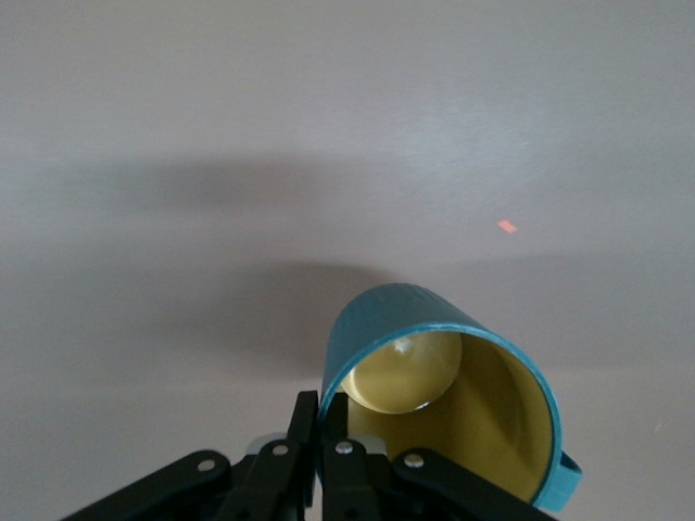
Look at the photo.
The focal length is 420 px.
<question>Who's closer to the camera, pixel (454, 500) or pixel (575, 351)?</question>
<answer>pixel (454, 500)</answer>
